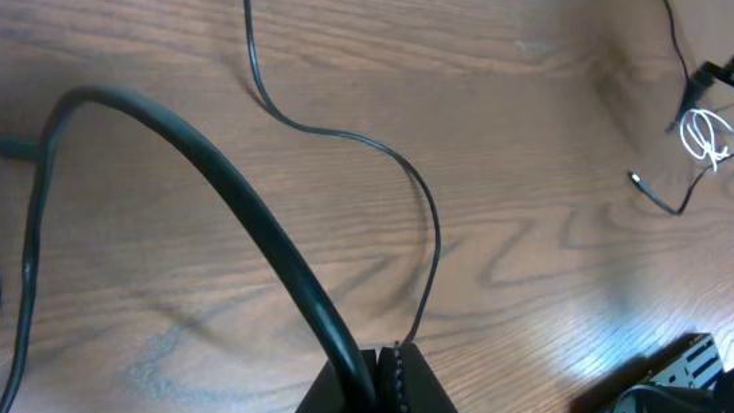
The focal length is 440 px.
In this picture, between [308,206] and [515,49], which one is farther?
[515,49]

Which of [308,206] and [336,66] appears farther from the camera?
[336,66]

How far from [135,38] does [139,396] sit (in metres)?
0.248

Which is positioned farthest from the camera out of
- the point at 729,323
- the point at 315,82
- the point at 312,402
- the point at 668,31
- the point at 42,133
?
the point at 668,31

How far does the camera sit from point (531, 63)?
56.4 cm

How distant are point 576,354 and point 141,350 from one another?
0.422m

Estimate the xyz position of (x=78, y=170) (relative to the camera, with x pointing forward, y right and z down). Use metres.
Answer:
(0.284, -0.185, -0.023)

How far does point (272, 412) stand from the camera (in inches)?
11.93

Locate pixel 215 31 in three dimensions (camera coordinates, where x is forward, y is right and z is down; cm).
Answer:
(35.6, -12.2, -14.1)

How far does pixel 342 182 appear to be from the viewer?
1.239ft

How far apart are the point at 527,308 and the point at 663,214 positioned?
0.343 metres

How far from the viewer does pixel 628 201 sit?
594 mm

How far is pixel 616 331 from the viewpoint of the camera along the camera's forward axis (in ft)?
1.675

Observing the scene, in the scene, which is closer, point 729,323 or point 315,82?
point 315,82

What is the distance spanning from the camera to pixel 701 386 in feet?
1.732

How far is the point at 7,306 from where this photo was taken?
24.9 centimetres

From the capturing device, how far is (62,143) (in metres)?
0.283

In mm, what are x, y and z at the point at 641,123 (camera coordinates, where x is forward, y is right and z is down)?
(670, 430, -130)

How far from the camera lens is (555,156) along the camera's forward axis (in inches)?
21.19

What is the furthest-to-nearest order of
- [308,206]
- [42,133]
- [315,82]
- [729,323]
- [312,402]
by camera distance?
1. [729,323]
2. [315,82]
3. [308,206]
4. [42,133]
5. [312,402]

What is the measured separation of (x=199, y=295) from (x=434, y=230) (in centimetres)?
21.5

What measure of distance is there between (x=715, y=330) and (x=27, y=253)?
0.818 meters

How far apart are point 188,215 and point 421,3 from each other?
13.68 inches
